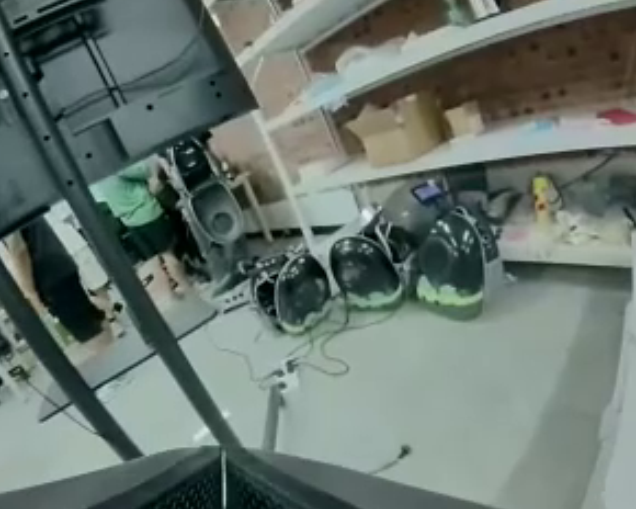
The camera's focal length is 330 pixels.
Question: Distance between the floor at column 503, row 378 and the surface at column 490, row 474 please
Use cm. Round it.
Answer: 35

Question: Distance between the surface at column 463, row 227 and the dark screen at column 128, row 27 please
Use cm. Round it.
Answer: 126

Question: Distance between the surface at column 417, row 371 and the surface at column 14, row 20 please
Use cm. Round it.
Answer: 150

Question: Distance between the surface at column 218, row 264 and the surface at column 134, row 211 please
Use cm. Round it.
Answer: 78

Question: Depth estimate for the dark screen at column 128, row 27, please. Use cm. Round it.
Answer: 57

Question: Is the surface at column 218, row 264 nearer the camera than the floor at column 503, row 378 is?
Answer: no

